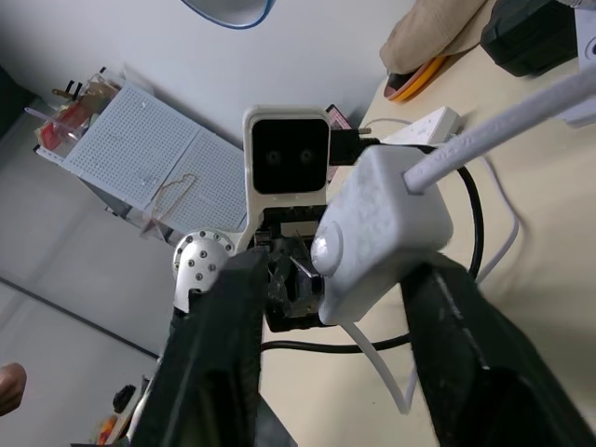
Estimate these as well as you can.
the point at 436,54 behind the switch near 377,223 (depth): 495 millimetres.
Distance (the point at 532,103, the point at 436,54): 598 millimetres.
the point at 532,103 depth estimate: 61 millimetres.
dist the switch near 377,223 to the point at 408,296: 18 millimetres.
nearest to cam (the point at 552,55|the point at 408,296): The point at 408,296.
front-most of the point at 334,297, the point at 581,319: The point at 334,297.
